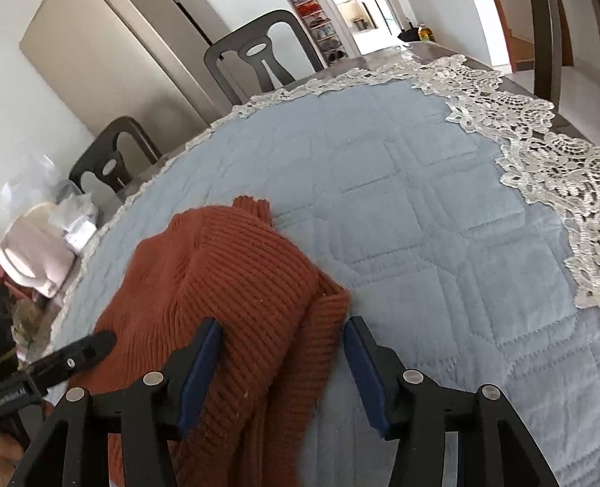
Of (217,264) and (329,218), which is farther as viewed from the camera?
(329,218)

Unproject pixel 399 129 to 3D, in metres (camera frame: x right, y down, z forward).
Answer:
(0.082, -0.092, 0.203)

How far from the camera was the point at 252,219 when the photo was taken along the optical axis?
153 millimetres

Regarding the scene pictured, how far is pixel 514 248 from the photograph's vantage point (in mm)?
104

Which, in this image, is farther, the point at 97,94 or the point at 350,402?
the point at 97,94

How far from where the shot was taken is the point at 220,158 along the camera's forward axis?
1.136 ft

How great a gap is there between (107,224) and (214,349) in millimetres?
551

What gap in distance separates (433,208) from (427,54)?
321 millimetres

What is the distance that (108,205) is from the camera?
642mm

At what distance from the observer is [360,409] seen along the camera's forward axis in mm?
97

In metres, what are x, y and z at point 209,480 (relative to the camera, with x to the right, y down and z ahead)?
(-0.031, 0.086, 0.070)

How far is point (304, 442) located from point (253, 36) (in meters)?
1.137

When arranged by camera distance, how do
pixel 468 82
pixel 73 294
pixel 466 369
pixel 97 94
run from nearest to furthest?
1. pixel 466 369
2. pixel 468 82
3. pixel 73 294
4. pixel 97 94

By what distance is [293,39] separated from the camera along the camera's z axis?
968 mm

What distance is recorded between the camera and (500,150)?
0.142 meters

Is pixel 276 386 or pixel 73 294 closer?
pixel 276 386

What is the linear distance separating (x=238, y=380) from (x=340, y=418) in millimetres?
45

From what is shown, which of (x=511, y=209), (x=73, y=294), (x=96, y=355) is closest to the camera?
(x=511, y=209)

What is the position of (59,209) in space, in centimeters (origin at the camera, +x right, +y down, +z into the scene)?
(-61.6, -9.6, 51.6)

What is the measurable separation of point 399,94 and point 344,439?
0.288 m

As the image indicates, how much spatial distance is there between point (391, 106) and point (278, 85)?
88.1 cm

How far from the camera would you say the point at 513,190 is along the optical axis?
12.1cm

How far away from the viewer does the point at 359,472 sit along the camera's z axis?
7.8cm
